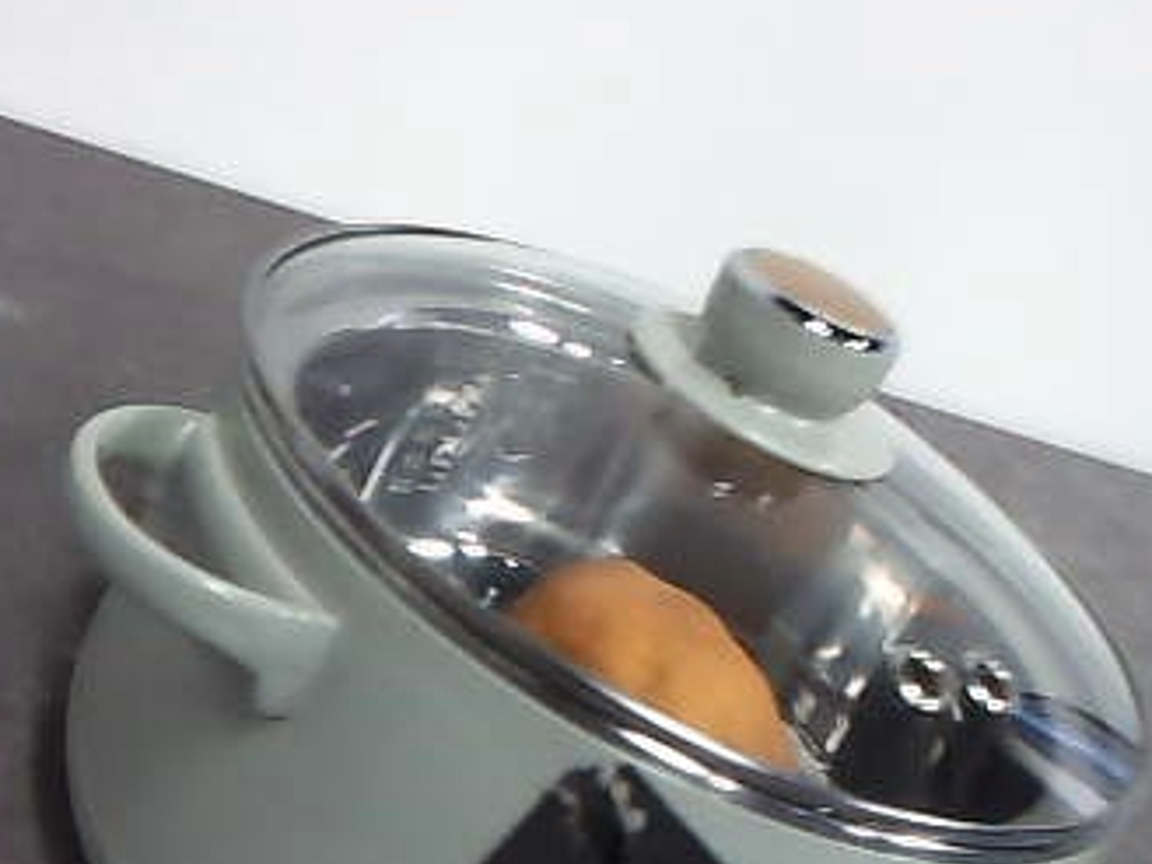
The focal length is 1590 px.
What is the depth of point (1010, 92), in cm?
93.1
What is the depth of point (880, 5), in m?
0.878
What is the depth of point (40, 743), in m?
0.416
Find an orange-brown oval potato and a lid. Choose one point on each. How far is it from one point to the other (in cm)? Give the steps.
Orange-brown oval potato: at (611, 617), depth ≈ 39.0 cm
Lid: at (929, 662), depth ≈ 44.7 cm
Gap in the image plane ≈ 9.2 cm
Depth gap = 44.7 - 39.0 = 5.7 cm
Straight-line distance = √(gap in the image plane² + depth gap²) = √(9.2² + 5.7²) = 10.8 cm
